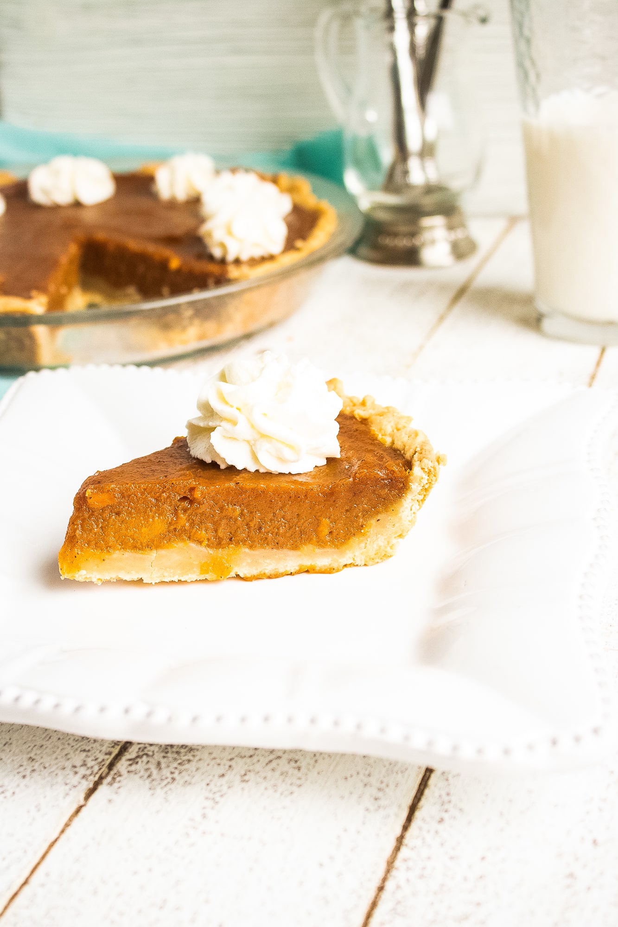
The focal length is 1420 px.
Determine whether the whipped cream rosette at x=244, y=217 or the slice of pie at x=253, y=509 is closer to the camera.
The slice of pie.

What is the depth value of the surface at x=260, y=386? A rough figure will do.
Approximately 41 centimetres.

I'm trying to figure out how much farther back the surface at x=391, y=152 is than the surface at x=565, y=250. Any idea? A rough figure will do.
Approximately 9 centimetres.

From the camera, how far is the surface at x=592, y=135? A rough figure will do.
Approximately 48 centimetres.

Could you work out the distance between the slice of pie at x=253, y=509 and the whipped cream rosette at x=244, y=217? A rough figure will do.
Approximately 18 centimetres.

